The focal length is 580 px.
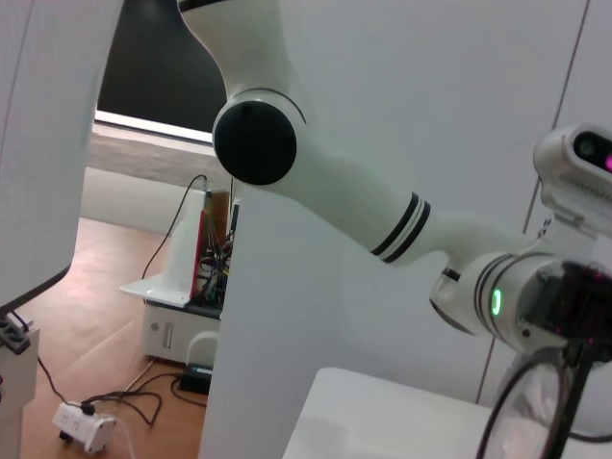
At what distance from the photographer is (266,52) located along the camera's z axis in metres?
0.394

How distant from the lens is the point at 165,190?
244.1 cm

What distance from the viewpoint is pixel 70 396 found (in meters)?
1.620

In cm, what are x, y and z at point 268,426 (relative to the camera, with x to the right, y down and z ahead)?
(-5.2, 27.8, 82.3)

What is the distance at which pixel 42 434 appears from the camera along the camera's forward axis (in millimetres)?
1517

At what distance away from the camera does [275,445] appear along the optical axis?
0.827 metres

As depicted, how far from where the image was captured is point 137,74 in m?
2.759

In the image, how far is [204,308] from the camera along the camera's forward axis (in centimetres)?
156.1

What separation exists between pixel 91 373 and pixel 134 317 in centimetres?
21.2

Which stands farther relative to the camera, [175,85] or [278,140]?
[175,85]

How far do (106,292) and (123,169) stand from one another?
840 mm

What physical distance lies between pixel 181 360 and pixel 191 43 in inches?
63.46

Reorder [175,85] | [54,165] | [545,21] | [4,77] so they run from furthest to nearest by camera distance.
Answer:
[175,85], [545,21], [54,165], [4,77]

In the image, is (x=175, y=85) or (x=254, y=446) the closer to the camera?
(x=254, y=446)

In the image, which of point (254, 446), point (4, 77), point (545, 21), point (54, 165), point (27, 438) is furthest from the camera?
point (27, 438)

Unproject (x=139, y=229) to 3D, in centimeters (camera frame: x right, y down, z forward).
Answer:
(-64.0, 0.0, 225.1)

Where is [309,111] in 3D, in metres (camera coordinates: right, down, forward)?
(0.004, -0.143, 0.706)

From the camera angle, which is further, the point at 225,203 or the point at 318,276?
the point at 225,203

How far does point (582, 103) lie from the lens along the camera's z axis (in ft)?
2.148

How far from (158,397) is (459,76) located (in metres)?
1.361

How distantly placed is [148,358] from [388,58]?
1376 millimetres

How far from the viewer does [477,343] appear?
2.383 ft

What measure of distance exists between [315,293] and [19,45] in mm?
587
